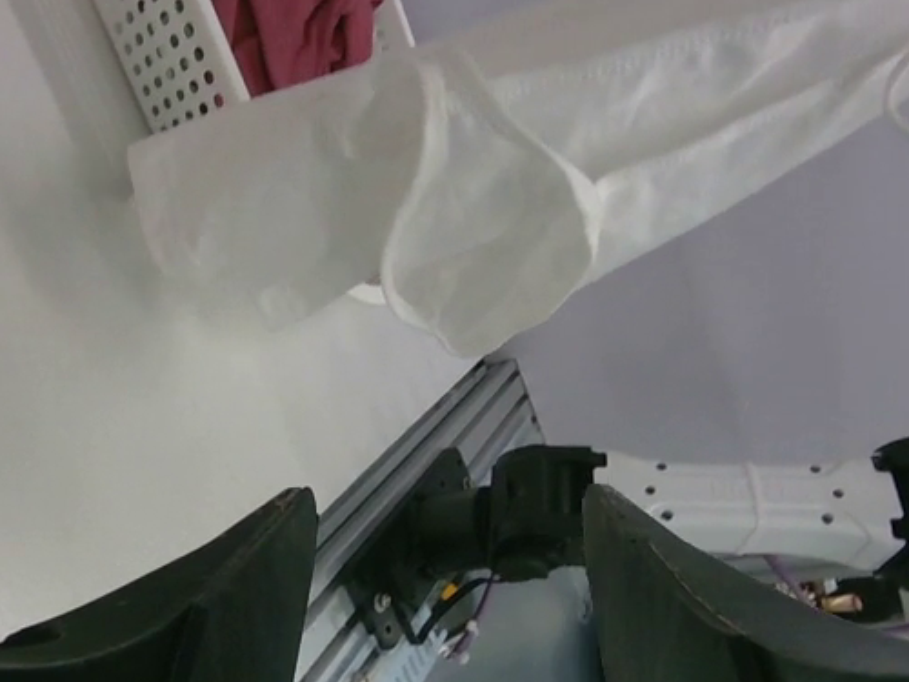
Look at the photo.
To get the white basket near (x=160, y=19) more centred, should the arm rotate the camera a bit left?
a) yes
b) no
a

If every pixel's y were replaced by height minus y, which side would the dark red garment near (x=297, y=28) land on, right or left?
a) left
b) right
a

